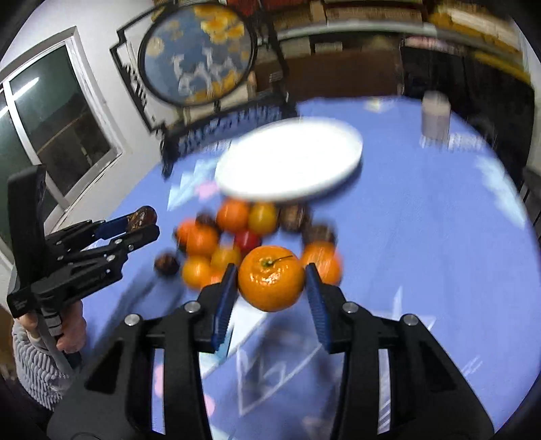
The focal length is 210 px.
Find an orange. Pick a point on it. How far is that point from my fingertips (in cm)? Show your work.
Where the fingertips would meet: at (272, 272), depth ~ 12.9 cm
Orange: at (270, 278), depth ~ 10.2 cm
Forward = object depth - fingertip depth = 10.2 - 12.9 = -2.7 cm
Right of the fingertips ~ -0.1 cm
Down from the fingertips ~ -0.4 cm
Total distance = sqrt(forward**2 + right**2 + down**2) = sqrt((-2.7)**2 + (-0.1)**2 + (-0.4)**2) = 2.7 cm
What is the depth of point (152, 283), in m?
0.261
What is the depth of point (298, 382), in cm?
13.6
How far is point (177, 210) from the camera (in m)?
0.372
